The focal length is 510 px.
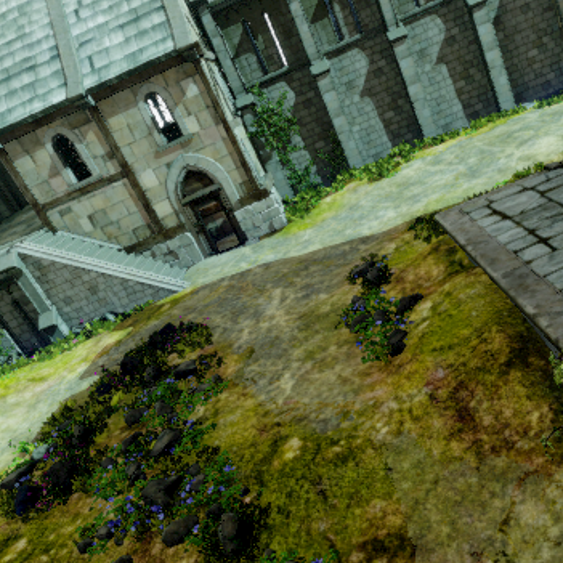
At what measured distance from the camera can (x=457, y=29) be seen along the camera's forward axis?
73.6 ft

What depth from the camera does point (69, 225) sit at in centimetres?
2187

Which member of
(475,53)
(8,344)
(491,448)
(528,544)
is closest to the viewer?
(528,544)

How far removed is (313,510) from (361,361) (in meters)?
3.14

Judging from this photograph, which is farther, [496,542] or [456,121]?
[456,121]

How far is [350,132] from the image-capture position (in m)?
23.6

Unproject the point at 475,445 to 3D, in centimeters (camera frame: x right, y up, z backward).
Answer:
(259, -216, -651)

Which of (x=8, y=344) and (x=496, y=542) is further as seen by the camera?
(x=8, y=344)

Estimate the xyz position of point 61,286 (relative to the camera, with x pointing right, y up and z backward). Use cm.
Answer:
(-789, -18, -1991)

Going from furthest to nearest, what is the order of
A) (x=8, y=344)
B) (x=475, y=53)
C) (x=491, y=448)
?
1. (x=475, y=53)
2. (x=8, y=344)
3. (x=491, y=448)

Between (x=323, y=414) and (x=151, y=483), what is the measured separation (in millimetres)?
3081

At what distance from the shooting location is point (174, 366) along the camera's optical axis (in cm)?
1346

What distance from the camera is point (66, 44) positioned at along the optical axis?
20405 mm

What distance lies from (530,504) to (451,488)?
997 mm

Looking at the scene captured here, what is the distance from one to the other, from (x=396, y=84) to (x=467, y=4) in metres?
4.37

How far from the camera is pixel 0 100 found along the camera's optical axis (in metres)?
20.8

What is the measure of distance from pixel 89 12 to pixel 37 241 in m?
8.94

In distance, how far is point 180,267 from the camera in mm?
21908

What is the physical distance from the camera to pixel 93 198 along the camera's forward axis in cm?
2142

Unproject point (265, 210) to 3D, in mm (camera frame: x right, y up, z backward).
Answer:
(-511, 2837, -20842)

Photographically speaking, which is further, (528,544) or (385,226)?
(385,226)

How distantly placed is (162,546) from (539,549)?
5.23 metres

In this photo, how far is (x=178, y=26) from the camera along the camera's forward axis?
19.1 metres
